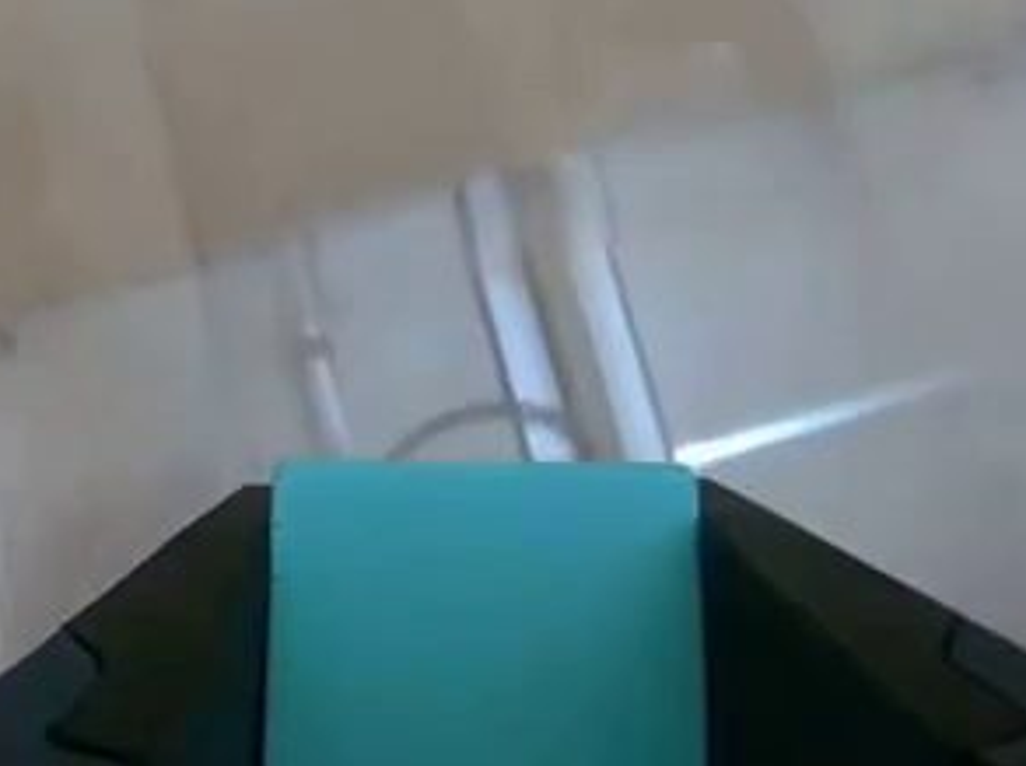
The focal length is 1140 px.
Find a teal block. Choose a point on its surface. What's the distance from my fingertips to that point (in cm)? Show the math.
Where the fingertips would meet: at (475, 538), depth ≈ 10.9 cm
Teal block: at (484, 648), depth ≈ 8.9 cm
Forward = object depth - fingertip depth = 8.9 - 10.9 = -2.0 cm
Right of the fingertips ≈ -0.1 cm
Down from the fingertips ≈ 0.5 cm
Distance = √(forward² + right² + down²) = √((-2.0)² + (-0.1)² + 0.5²) = 2.1 cm
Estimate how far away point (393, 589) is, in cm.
9.0
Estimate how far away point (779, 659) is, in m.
0.08
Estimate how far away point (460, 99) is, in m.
0.17
